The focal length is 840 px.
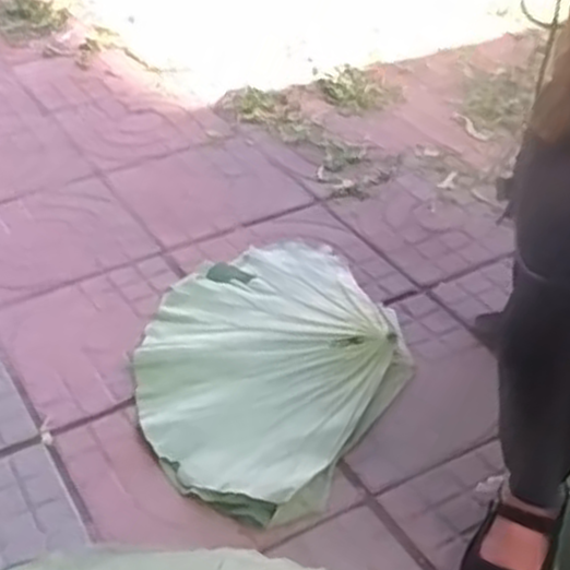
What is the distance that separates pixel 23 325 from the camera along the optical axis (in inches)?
50.87

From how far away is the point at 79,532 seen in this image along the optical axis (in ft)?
3.197

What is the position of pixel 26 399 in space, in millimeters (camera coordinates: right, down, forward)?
(-358, 158, 1152)

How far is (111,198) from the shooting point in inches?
62.43

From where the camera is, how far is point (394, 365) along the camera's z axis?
112.7 cm

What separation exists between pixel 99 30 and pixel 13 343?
3.846 feet

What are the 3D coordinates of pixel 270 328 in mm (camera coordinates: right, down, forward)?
(-22, 63, 1224)

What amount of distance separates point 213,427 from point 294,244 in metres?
0.447

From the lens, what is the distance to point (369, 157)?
164.1 centimetres

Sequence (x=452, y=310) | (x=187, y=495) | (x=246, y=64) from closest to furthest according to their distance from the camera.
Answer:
(x=187, y=495) < (x=452, y=310) < (x=246, y=64)

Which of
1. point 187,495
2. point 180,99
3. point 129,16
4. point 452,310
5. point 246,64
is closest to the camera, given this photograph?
point 187,495

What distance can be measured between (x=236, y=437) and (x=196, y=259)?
0.455m

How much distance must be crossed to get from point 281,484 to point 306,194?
707 millimetres

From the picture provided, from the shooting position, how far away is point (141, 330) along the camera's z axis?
125.2 centimetres

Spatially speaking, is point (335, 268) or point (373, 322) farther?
point (335, 268)

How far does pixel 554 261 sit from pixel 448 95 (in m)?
1.115

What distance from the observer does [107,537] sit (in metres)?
0.973

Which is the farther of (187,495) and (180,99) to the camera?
(180,99)

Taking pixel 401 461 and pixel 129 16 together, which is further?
pixel 129 16

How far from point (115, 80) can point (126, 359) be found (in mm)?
974

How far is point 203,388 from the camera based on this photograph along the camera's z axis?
3.747 feet

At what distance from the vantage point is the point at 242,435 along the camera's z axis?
1.063 m

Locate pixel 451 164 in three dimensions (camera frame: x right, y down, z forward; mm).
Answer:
(317, -227, 1655)
